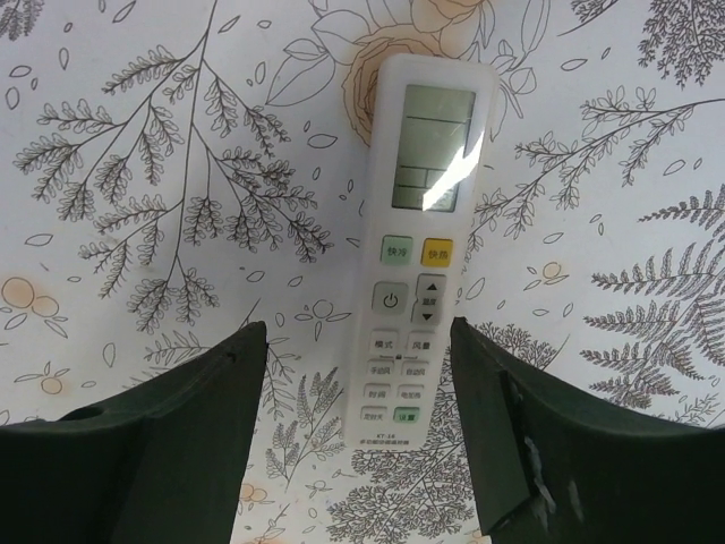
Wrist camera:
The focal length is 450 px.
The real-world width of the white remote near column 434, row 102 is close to 3.6 cm.
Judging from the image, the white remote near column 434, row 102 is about 14.7 cm long.
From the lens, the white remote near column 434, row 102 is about 13.4 cm away.
